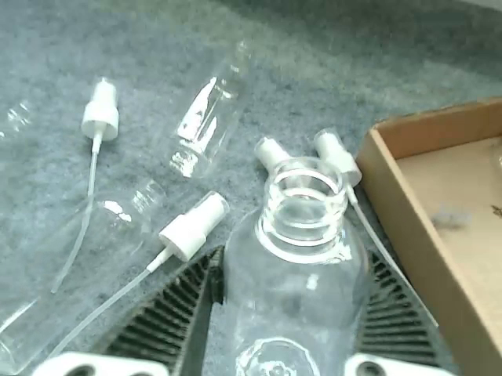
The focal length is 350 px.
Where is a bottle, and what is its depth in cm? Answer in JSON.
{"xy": [296, 264], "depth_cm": 10.3}
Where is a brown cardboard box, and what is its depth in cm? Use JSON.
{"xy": [427, 162], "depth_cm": 25.0}
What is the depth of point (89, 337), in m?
0.185
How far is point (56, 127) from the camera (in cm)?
25.2
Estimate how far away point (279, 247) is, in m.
0.104
